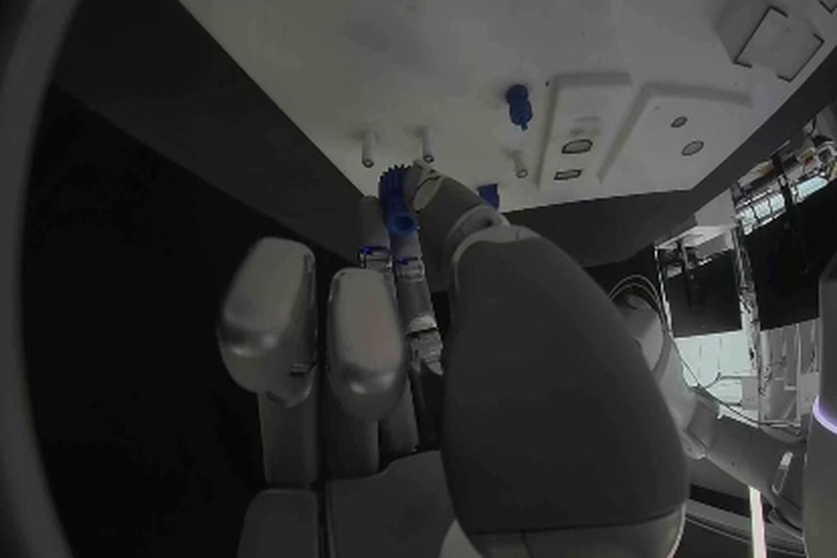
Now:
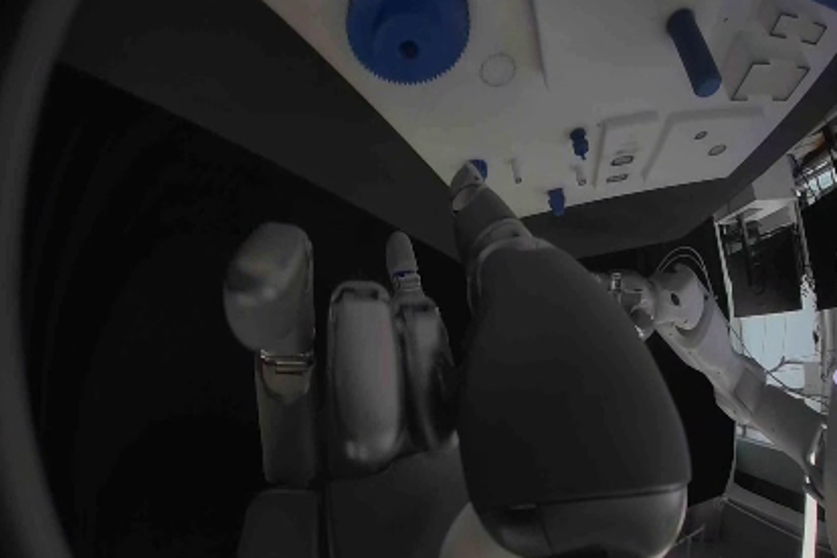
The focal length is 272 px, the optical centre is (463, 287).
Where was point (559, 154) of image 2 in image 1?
[489, 126]
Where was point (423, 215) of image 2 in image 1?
[314, 210]
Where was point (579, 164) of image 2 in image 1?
[518, 148]
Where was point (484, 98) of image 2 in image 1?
[363, 5]
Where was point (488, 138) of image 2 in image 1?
[379, 86]
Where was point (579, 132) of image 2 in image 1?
[519, 90]
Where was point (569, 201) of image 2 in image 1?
[505, 204]
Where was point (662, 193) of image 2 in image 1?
[617, 204]
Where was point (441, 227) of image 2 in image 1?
[343, 229]
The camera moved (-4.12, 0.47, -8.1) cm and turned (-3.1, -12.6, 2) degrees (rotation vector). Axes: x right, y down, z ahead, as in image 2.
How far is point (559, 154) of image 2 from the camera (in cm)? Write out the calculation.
Same point in image 1: (489, 126)
Lens distortion: too large to triangulate
Depth by eye ≈ 24.3 cm
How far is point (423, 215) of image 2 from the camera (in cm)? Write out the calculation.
Same point in image 1: (314, 210)
Lens distortion: too large to triangulate
Depth by eye ≈ 34.5 cm
